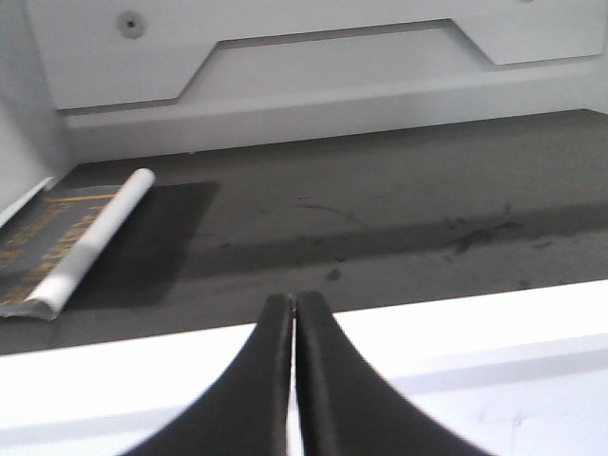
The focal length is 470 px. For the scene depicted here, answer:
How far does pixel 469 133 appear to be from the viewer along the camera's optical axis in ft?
3.371

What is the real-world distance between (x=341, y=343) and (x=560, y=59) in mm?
1220

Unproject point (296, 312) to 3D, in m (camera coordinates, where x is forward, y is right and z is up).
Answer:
(0.105, 0.001, -0.024)

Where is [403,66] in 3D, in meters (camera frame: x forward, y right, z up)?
(1.053, 0.247, 0.316)

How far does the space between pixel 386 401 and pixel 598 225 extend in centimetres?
62.5

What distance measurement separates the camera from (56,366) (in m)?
0.396

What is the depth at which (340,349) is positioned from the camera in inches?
3.47

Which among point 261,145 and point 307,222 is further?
point 261,145

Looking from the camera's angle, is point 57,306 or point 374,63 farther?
point 374,63

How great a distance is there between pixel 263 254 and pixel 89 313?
20.4 centimetres

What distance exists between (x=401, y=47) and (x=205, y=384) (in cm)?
88.3

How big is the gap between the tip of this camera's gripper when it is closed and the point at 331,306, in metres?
0.355

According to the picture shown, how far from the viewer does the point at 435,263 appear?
0.526 metres

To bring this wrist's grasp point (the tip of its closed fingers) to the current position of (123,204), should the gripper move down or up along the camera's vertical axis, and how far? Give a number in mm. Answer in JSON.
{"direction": "up", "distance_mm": 33}

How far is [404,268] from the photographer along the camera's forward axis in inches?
20.56

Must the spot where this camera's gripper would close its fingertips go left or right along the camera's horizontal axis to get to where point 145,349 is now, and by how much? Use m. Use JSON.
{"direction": "left", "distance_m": 0.128}

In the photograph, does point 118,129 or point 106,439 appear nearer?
point 106,439

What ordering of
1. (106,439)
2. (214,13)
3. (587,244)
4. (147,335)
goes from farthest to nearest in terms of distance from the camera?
(214,13) > (587,244) > (147,335) > (106,439)

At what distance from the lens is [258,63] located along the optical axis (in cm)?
101.7

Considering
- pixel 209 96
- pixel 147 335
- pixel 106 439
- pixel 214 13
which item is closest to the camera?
pixel 106 439

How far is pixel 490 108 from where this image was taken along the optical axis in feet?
3.679

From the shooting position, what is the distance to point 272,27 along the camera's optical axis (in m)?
0.977

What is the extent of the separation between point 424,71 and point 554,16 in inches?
11.76

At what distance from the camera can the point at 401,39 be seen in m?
1.029

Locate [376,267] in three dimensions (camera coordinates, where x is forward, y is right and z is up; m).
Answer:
(0.529, 0.095, -0.069)

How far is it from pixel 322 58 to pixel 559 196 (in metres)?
0.567

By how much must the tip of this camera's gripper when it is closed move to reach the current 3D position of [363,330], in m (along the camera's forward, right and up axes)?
(0.285, 0.061, -0.077)
